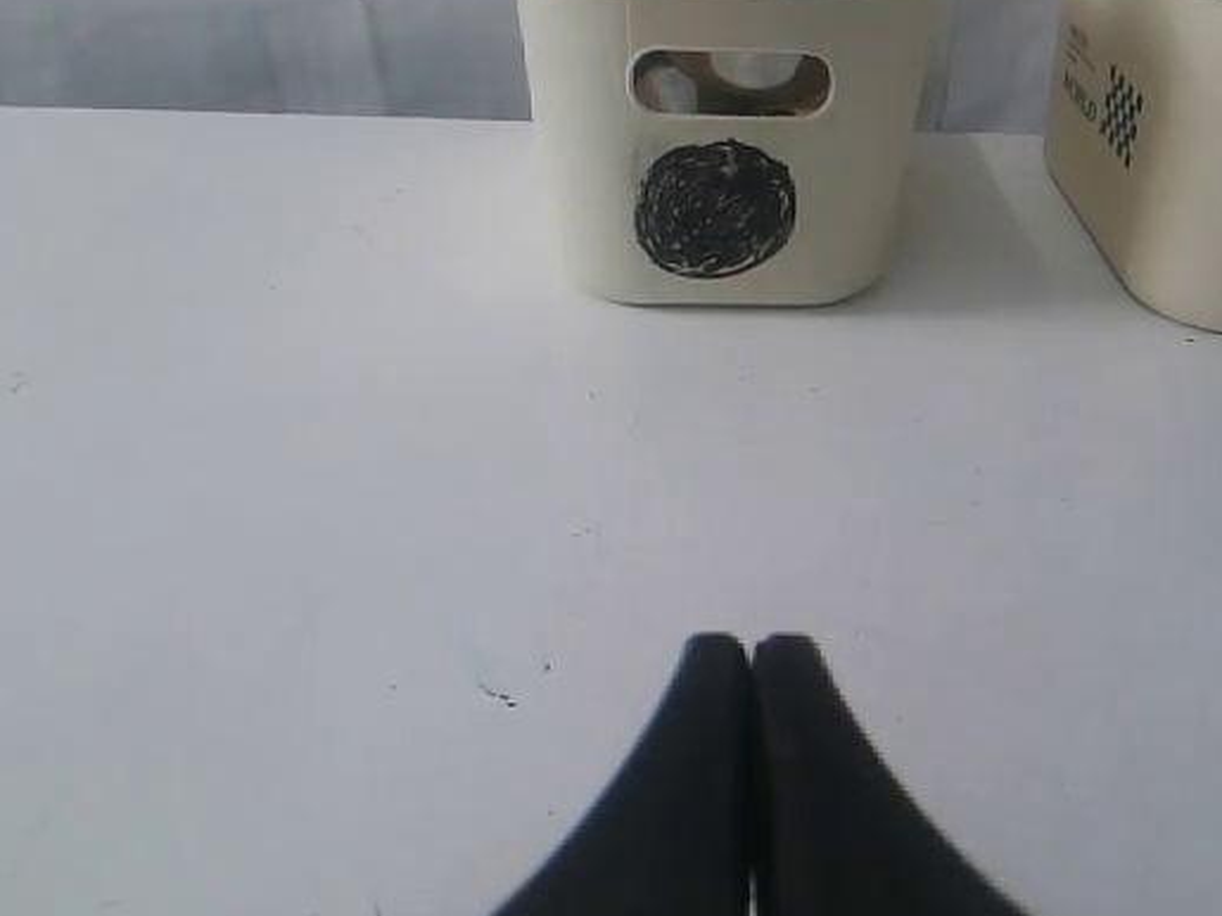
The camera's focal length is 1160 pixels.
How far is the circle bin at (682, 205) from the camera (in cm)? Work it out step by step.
Real size: about 15.6 cm
Edge pixels: (532, 98), (919, 98)
Size in pixels = 919 - 532 = 387 px
Distance = focal length * real size / size in pixels = 1160 * 15.6 / 387 = 46.8 cm
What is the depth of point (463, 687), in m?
0.333
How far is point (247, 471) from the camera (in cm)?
41.2
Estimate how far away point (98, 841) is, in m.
0.289
